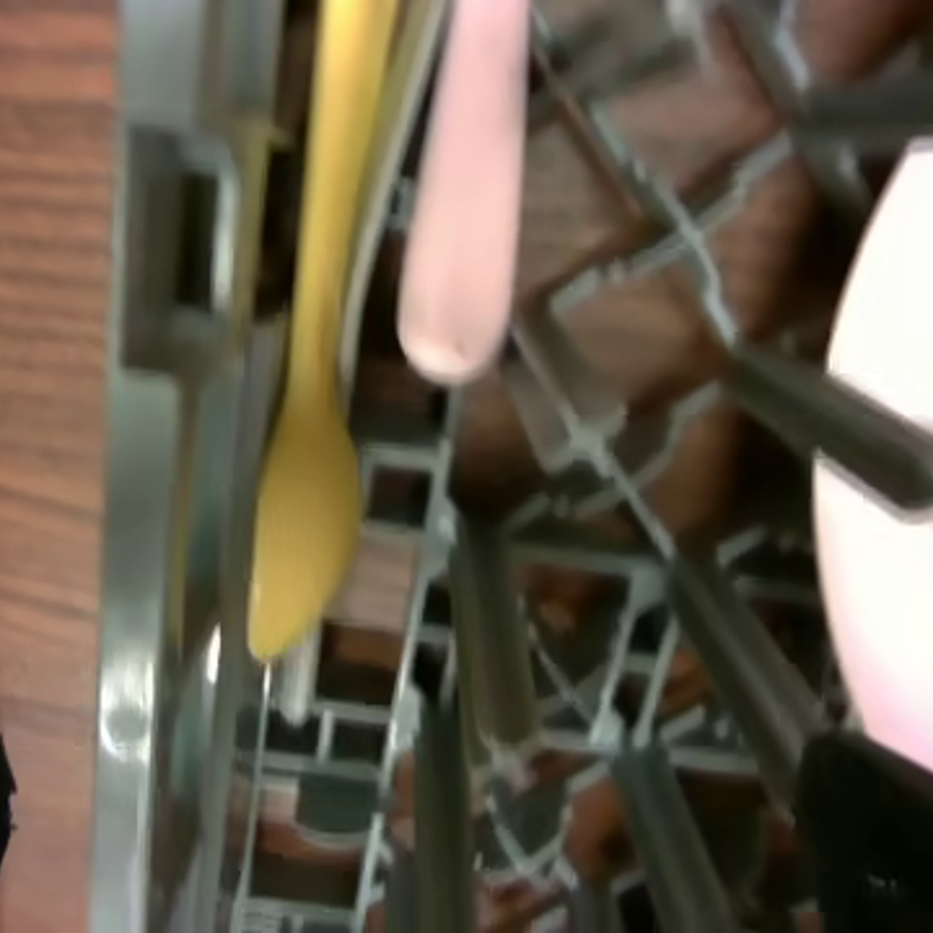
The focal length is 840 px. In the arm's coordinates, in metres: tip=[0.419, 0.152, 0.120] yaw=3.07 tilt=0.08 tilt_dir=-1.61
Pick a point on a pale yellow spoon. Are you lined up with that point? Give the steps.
Pale yellow spoon: at (312, 470)
Spot straight below the gripper: (402, 474)
Gap right in the picture: about -0.017 m
Gap up in the picture: about 0.011 m
Picture right, in the arm's axes = (cos(yaw), sin(yaw)) = (cos(3.07), sin(3.07)) = (-0.997, 0.072)
Picture up, in the arm's axes = (-sin(yaw), cos(yaw)) = (-0.072, -0.997)
Move = gap right * picture right + gap up * picture up = -0.017 * (-0.997, 0.072) + 0.011 * (-0.072, -0.997) = (0.016, -0.012) m
Target = tip + move = (0.419, 0.152) + (0.016, -0.012) = (0.435, 0.140) m
Distance to move = sqrt(0.016^2 + (-0.012)^2) = 0.02000 m
Lined up (within 0.02 m)? 0.02000 >= 0.02, so no
